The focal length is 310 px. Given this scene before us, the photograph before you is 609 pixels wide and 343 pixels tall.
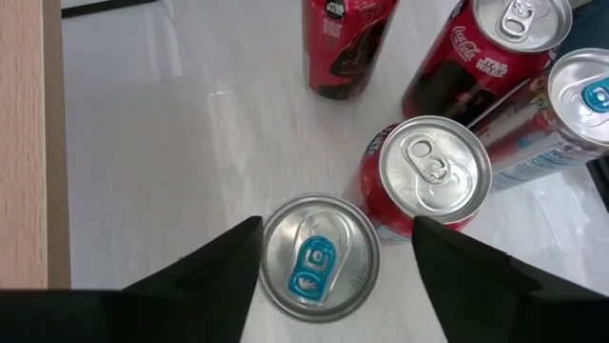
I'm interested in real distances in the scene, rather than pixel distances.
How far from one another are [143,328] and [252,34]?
31.6 centimetres

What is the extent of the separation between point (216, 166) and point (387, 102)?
0.558ft

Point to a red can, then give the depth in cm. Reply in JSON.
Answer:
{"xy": [433, 171], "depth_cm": 14.6}

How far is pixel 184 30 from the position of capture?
311 mm

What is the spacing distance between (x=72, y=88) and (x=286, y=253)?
297 mm

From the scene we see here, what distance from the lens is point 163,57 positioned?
0.303m

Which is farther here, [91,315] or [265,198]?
[265,198]

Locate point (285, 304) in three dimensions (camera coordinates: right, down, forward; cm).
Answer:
(-0.8, 5.1, 12.2)

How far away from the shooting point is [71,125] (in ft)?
0.927

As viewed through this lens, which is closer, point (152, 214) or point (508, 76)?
point (508, 76)

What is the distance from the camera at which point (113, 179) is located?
0.887 ft

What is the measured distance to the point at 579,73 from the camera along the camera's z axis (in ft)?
0.486

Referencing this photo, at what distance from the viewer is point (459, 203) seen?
144mm

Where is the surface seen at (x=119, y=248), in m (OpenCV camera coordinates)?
(-0.157, 0.062, 0.255)

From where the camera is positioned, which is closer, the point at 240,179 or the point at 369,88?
the point at 240,179

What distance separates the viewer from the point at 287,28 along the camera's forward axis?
0.314 meters

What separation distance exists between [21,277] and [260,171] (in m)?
0.181

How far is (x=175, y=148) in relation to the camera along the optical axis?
279mm
